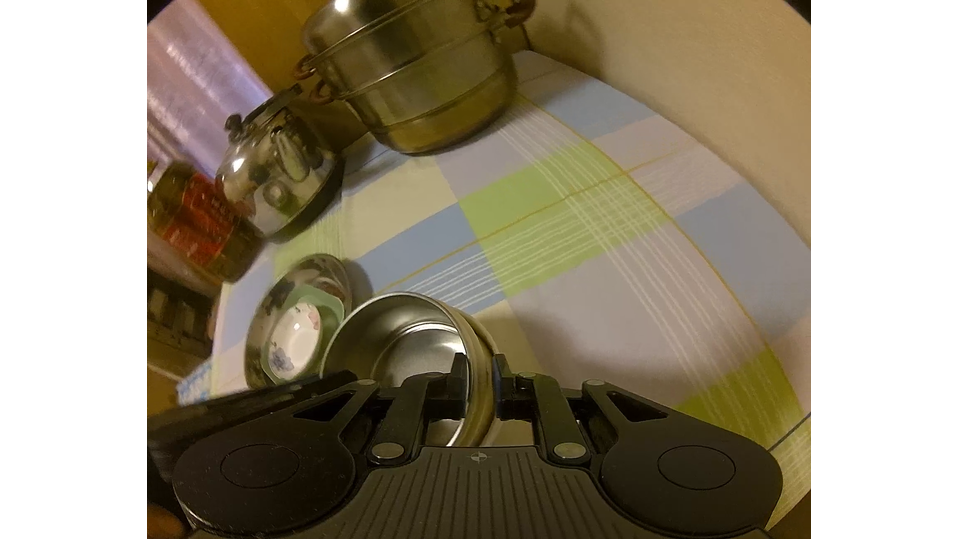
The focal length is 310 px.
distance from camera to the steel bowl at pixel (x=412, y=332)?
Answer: 191 mm
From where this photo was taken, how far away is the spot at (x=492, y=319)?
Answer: 275 mm
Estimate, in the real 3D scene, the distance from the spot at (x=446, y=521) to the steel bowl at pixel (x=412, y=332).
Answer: 156 mm
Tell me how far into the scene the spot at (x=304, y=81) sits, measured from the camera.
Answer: 397 mm
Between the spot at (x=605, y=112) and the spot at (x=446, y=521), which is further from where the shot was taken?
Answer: The spot at (x=605, y=112)
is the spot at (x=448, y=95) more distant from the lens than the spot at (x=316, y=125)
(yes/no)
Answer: No
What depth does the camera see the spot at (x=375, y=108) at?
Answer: 359 mm
